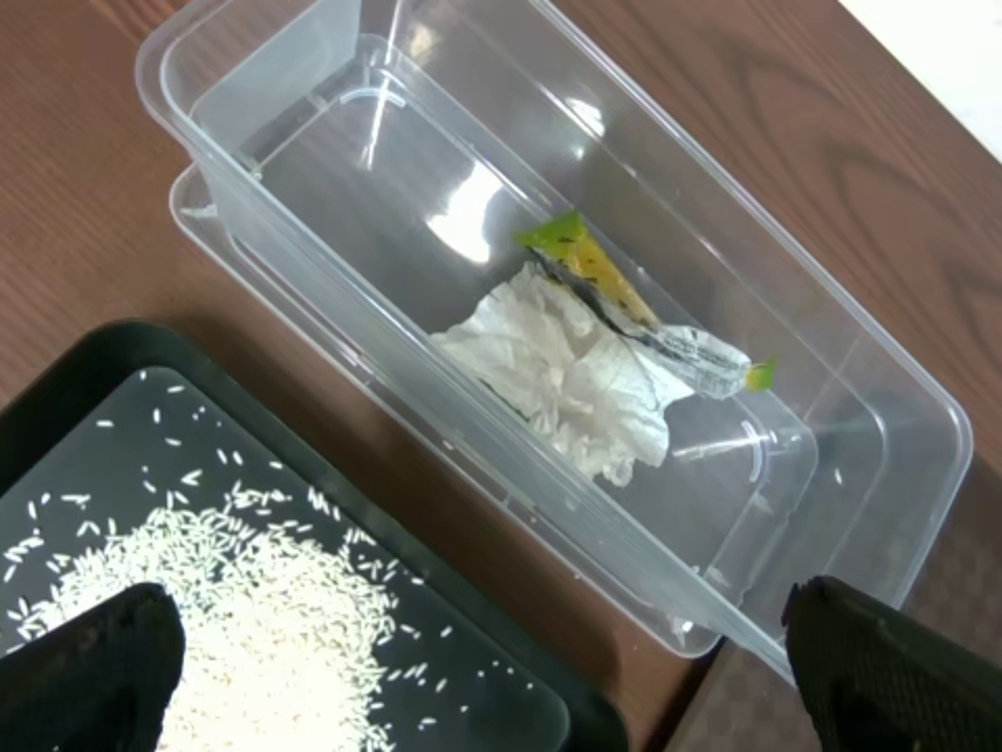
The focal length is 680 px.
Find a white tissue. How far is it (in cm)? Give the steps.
Position in the image: (568, 377)
Edge pixels: (482, 299), (665, 454)
Size in pixels = sqrt((665 - 482)^2 + (454 - 299)^2) = 240 px
Real size: about 10.6 cm
Distance = focal length * real size / size in pixels = 680 * 10.6 / 240 = 30.0 cm
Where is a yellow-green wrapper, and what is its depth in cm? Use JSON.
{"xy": [610, 283], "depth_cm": 31.8}
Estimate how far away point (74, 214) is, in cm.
29.4
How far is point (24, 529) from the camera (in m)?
0.26
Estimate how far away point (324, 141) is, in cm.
32.6
